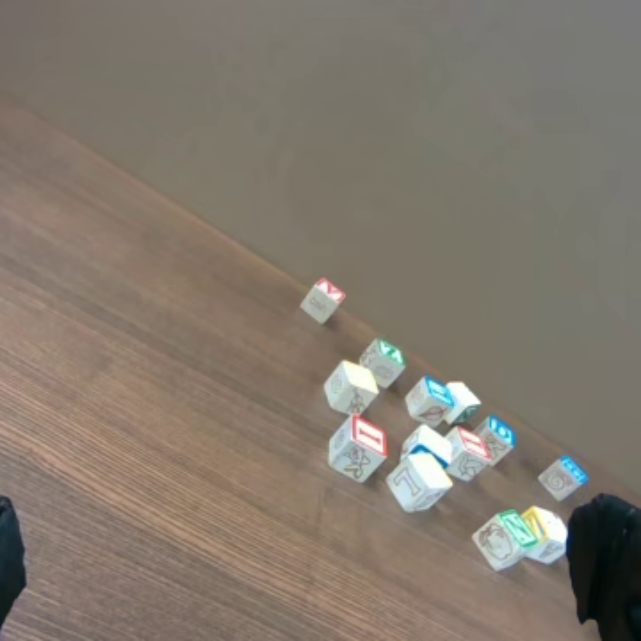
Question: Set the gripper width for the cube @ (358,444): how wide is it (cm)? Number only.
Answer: 3.6

